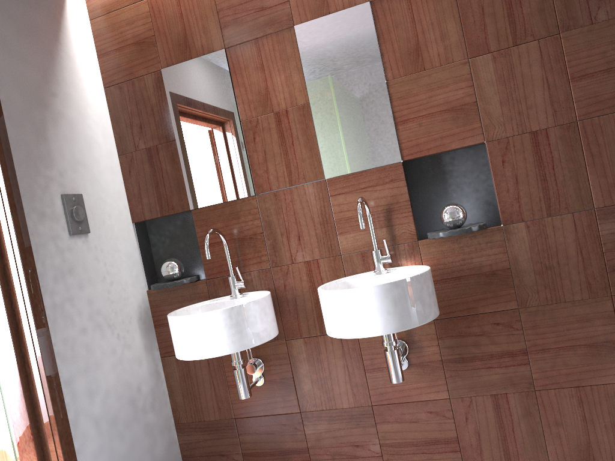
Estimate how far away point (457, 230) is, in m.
2.037
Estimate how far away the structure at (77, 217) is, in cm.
211.8
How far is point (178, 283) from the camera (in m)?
2.411
